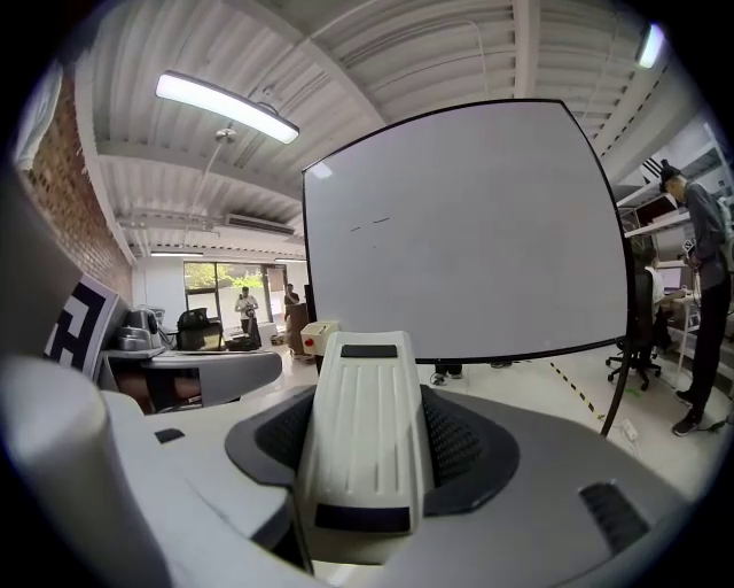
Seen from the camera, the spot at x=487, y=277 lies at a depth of 0.432 metres.
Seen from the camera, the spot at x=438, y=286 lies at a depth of 0.493 metres.
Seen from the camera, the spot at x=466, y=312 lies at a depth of 0.464 metres.
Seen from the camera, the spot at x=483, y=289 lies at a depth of 0.439 metres.
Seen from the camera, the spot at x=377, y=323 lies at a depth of 0.589 metres.
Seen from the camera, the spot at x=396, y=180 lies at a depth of 0.519 metres.
